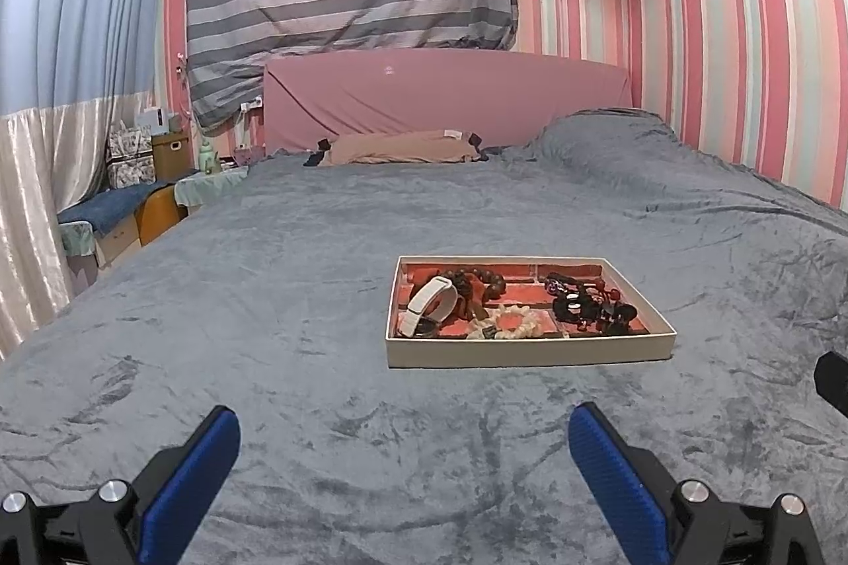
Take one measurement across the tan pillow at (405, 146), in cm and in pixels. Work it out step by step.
Physical size ~ 67.5 cm
Endpoints: (329, 149), (474, 145)
Size in the image = sqrt((474 - 329)**2 + (149 - 145)**2) = 145 px
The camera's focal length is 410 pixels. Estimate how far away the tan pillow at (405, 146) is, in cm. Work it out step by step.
Depth = focal length * physical size / size in the image = 410 * 67.5 / 145 = 190.9 cm
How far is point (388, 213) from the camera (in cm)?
94.6
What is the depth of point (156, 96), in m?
1.930
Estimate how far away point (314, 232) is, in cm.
84.1
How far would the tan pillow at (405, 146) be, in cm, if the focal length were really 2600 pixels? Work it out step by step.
Depth = focal length * physical size / size in the image = 2600 * 67.5 / 145 = 1210.3 cm
